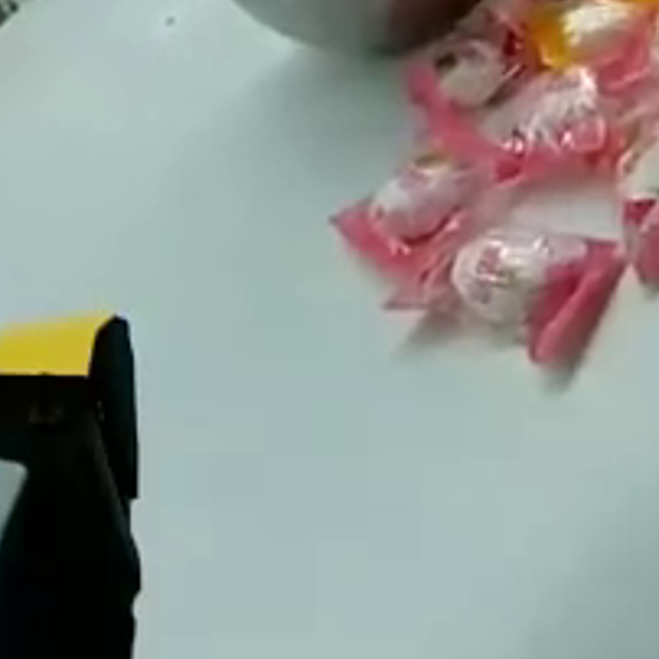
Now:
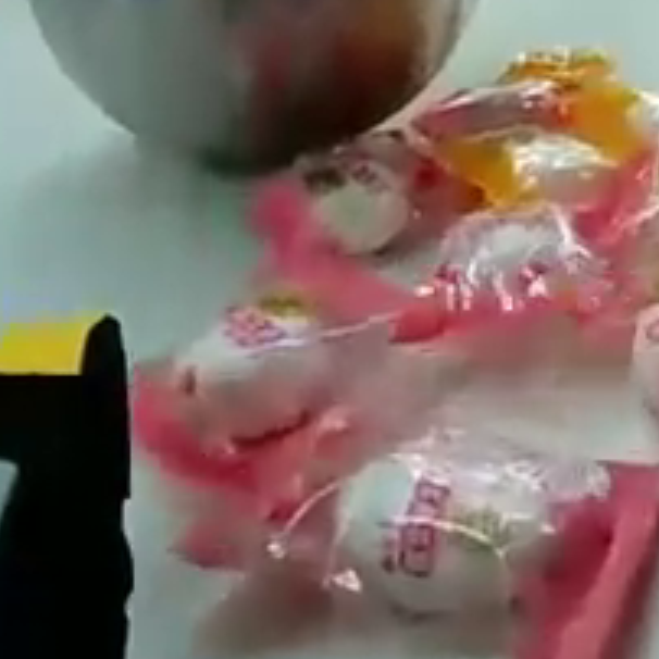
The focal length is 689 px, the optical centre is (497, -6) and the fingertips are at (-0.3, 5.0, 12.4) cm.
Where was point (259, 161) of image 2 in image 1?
[405, 46]
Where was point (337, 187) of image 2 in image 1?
[454, 67]
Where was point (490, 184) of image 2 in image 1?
[550, 49]
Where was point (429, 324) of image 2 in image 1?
[508, 169]
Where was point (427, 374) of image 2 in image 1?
[505, 191]
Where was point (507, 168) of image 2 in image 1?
[560, 35]
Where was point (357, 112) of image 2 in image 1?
[463, 3]
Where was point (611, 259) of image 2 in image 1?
[621, 103]
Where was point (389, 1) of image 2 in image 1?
out of view
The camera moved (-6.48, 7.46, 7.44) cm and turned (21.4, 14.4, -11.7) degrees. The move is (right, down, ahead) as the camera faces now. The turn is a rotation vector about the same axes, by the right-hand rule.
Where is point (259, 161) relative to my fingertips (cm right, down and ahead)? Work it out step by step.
Match in image 1: (405, 46)
Lens distortion: too large to triangulate
Depth ~ 22.7 cm
Right of the camera ~ -8.4 cm
Down from the camera ~ 5.9 cm
Offset = (right, down, depth) - fingertips = (-8.4, 5.9, 22.7) - (-0.3, 5.0, 12.4) = (-8.1, 0.9, 10.3) cm
Between the fingers? no
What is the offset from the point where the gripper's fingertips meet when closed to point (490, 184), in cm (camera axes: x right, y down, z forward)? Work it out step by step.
Match in image 1: (550, 49)
Lens distortion: small
Corrected for the turn = (550, 49) rotated by (-21.4, -14.4, 11.7) degrees = (328, 324)
Disparity in x = 328 - 490 = -162 px
Pixels from centre = 328 - 497 = -169 px
Depth = (focal length * move right - pixels from centre * move ahead) / disparity = (689 * (-6.48) - (-169) * 7.44) / (-162) = (-4464.72 - (-1257.36)) / (-162) = -3207.36 / (-162) = 19.8 cm
Right of the camera = (x - centre x) * depth / focal length = (490 - 497) * 19.8 / 689 = -0.2 cm
Down from the camera = (y - centre y) * depth / focal length = (184 - (-6)) * 19.8 / 689 = 5.5 cm
Offset = (right, down, depth) - fingertips = (-0.2, 5.5, 19.8) - (-0.3, 5.0, 12.4) = (0.1, 0.5, 7.4) cm
Between the fingers? no
